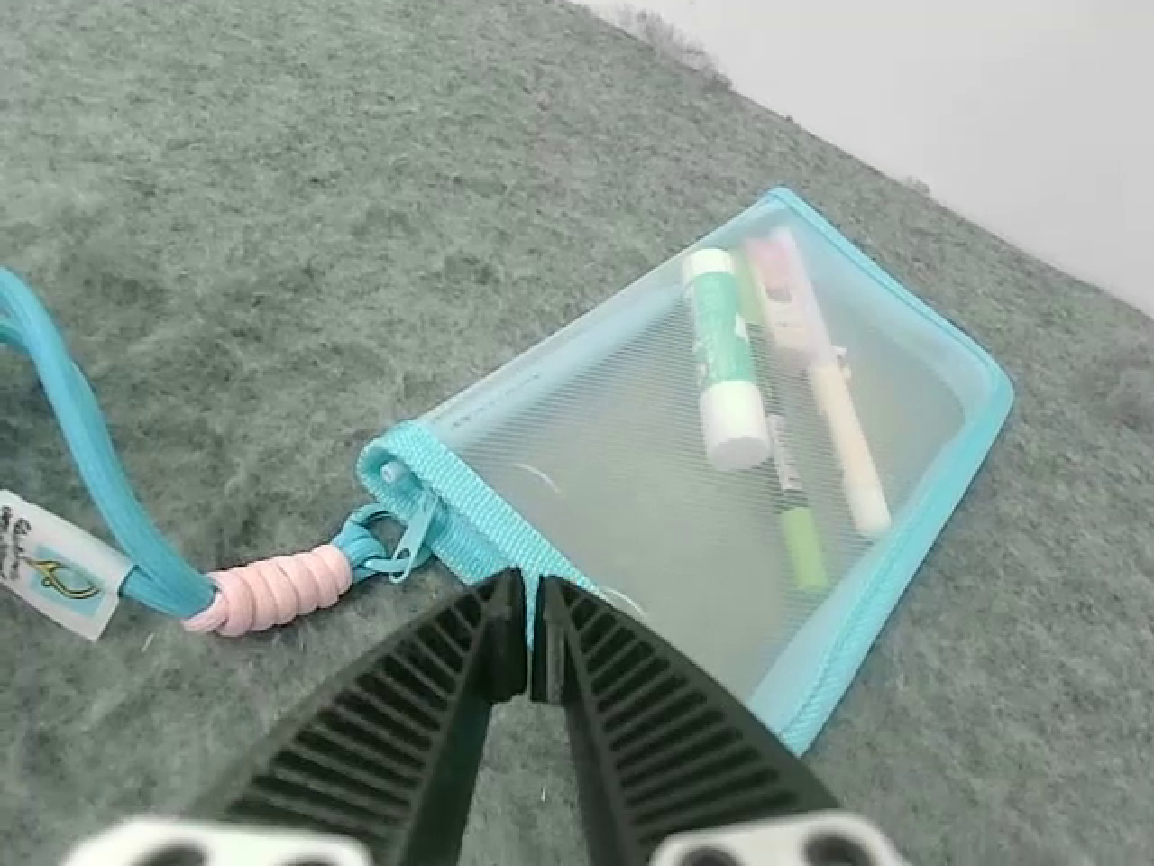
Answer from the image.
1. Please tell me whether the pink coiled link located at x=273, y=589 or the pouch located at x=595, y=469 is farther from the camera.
the pouch
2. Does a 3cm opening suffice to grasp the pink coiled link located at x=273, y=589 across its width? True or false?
true
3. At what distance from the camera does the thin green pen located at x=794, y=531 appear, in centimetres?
28.1cm
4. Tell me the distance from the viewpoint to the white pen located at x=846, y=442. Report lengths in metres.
0.314m
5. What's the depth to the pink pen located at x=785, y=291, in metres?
0.359m
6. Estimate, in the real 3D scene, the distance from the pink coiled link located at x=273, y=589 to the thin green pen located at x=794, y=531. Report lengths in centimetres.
16.9cm
